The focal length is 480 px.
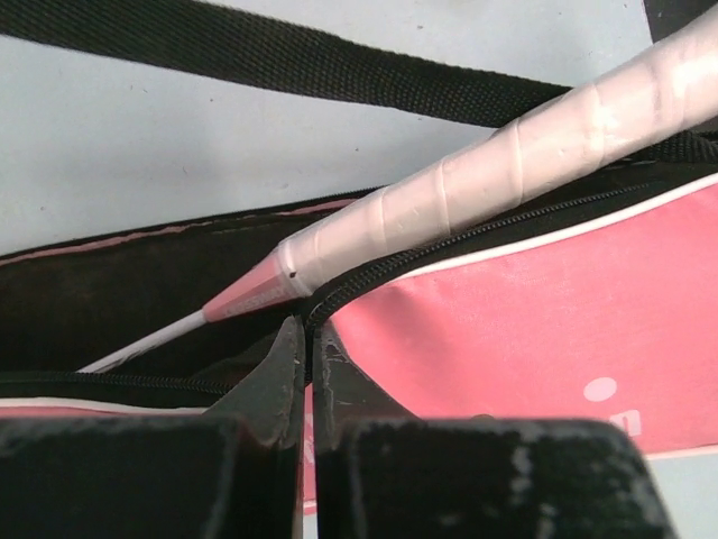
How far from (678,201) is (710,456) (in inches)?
5.79

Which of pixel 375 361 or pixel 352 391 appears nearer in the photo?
pixel 352 391

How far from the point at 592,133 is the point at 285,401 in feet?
0.40

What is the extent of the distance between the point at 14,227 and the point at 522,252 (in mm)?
296

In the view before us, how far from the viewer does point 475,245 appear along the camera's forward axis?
0.525ft

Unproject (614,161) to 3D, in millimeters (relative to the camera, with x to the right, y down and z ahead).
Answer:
(80, -34, 160)

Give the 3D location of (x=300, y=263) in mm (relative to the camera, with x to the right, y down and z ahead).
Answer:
(-22, -2, 173)

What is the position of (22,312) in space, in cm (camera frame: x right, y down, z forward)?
(-21.2, 2.7, 28.4)

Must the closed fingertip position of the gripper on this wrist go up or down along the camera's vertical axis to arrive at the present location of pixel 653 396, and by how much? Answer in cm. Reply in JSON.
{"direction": "down", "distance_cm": 3.4}

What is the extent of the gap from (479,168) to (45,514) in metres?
0.15

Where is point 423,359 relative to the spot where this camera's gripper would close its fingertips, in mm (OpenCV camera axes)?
(38, 15, 33)

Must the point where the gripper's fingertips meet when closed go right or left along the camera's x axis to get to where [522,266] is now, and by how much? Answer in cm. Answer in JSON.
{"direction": "right", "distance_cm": 6.9}

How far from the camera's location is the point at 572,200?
0.527 feet

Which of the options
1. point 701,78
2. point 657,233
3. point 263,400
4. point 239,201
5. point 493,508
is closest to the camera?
point 493,508

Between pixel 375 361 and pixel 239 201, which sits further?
pixel 239 201

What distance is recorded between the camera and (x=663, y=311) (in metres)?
0.18

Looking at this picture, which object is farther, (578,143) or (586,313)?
(586,313)

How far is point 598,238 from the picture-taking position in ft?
0.55

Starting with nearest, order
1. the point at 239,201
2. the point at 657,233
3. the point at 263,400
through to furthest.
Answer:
1. the point at 263,400
2. the point at 657,233
3. the point at 239,201

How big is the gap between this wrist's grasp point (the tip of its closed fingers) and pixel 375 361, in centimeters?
3.8

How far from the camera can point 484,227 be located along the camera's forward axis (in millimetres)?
162

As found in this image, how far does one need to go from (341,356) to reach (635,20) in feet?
0.67

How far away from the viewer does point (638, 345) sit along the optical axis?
0.630 ft

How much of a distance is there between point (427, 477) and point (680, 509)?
0.28 metres

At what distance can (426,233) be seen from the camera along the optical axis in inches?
6.46

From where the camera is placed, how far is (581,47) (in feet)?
0.72

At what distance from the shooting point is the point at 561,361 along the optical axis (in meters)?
0.19
